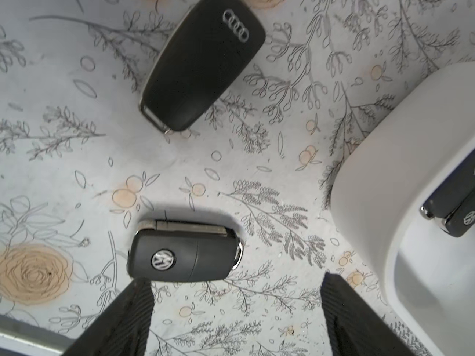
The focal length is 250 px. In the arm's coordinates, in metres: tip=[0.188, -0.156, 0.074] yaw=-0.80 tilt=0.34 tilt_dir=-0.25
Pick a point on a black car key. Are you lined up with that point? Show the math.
Black car key: pixel (185, 255)
Where the gripper would land: (202, 199)
Error right in the picture ≈ -0.014 m
Error up in the picture ≈ -0.024 m
Picture right, in the arm's axes = (cos(yaw), sin(yaw)) = (cos(-0.80), sin(-0.80)) = (0.697, -0.717)
Picture up, in the arm's axes = (-sin(yaw), cos(yaw)) = (0.717, 0.697)
Move = error right × picture right + error up × picture up = -0.014 × (0.697, -0.717) + (-0.024) × (0.717, 0.697) = (-0.027, -0.007) m
Target = tip + move = (0.188, -0.156) + (-0.027, -0.007) = (0.161, -0.163) m
Length of the move = √((-0.027)² + (-0.007)²) = 0.028 m
Lined up (within 0.02 m)? 0.028 ≥ 0.02, so no
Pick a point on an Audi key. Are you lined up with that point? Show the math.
Audi key: pixel (203, 57)
Where the gripper would land: (202, 199)
Error right in the picture ≈ 0.000 m
Error up in the picture ≈ 0.078 m
Picture right, in the arm's axes = (cos(yaw), sin(yaw)) = (cos(-0.80), sin(-0.80)) = (0.697, -0.717)
Picture up, in the arm's axes = (-sin(yaw), cos(yaw)) = (0.717, 0.697)
Move = error right × picture right + error up × picture up = 0.000 × (0.697, -0.717) + 0.078 × (0.717, 0.697) = (0.056, 0.054) m
Target = tip + move = (0.188, -0.156) + (0.056, 0.054) = (0.244, -0.102) m
Length of the move = √(0.056² + 0.054²) = 0.078 m
Lined up (within 0.02 m)? 0.078 ≥ 0.02, so no
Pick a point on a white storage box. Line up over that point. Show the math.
White storage box: pixel (371, 191)
Where the gripper would land: (202, 199)
Error right in the picture ≈ 0.085 m
Error up in the picture ≈ 0.013 m
Picture right, in the arm's axes = (cos(yaw), sin(yaw)) = (cos(-0.80), sin(-0.80)) = (0.697, -0.717)
Picture up, in the arm's axes = (-sin(yaw), cos(yaw)) = (0.717, 0.697)
Move = error right × picture right + error up × picture up = 0.085 × (0.697, -0.717) + 0.013 × (0.717, 0.697) = (0.069, -0.052) m
Target = tip + move = (0.188, -0.156) + (0.069, -0.052) = (0.257, -0.208) m
Length of the move = √(0.069² + (-0.052)²) = 0.086 m
Lined up before the move (within 0.02 m)? 0.086 ≥ 0.02, so no
